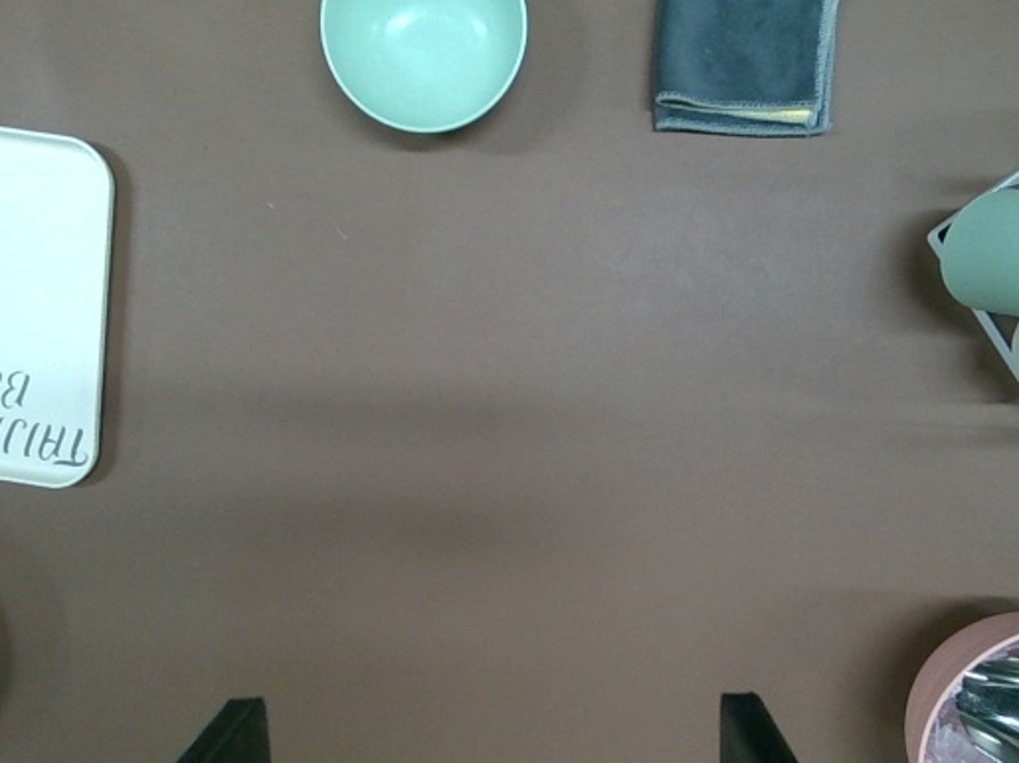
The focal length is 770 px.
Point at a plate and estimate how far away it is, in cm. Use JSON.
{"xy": [8, 202], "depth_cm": 57.0}
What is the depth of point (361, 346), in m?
0.578
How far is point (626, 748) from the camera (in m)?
0.613
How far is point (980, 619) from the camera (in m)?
0.585
